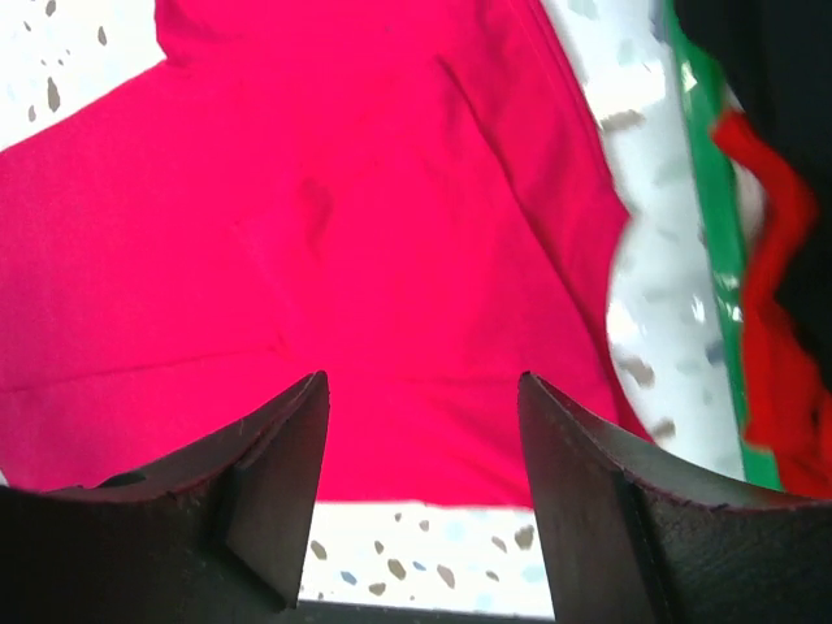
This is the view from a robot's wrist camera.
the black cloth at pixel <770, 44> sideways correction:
right: 88 mm
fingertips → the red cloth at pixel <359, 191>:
182 mm
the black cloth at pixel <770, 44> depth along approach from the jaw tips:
53 mm
